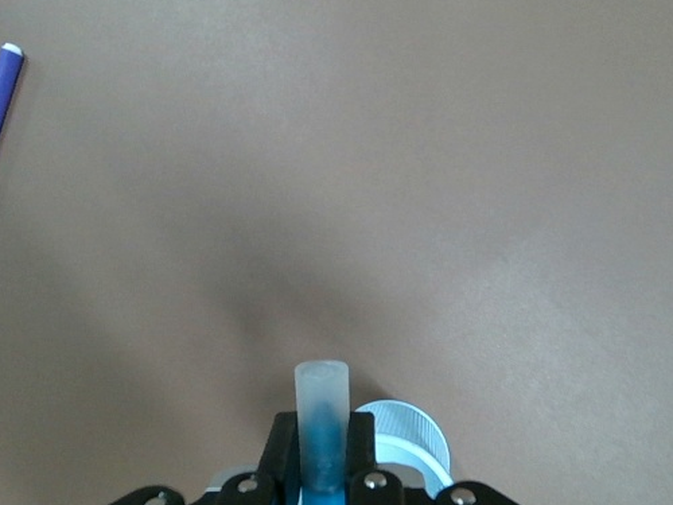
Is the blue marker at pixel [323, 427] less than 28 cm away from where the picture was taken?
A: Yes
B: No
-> A
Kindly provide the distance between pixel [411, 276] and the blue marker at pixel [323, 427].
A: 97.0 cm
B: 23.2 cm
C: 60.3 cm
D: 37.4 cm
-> B
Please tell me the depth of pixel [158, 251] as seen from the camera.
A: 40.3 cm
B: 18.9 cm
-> A
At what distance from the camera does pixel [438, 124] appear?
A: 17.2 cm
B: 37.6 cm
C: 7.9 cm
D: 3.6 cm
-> B
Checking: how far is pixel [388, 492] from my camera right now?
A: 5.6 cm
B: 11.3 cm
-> B
